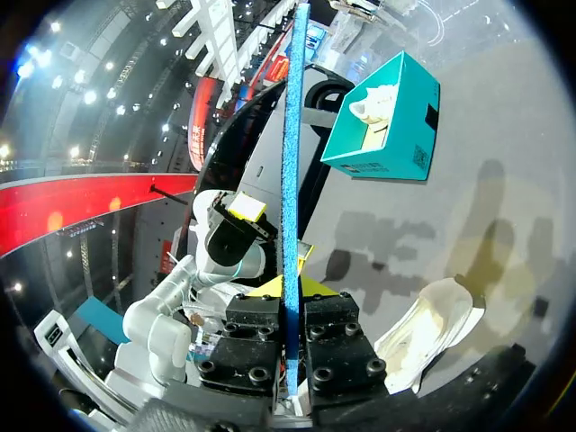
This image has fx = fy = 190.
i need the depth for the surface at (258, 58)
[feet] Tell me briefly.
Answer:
Close to 19.1 feet.
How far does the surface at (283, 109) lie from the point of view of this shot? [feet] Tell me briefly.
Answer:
Close to 7.7 feet.
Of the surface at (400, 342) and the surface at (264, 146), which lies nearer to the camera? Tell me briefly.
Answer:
Closer: the surface at (400, 342)
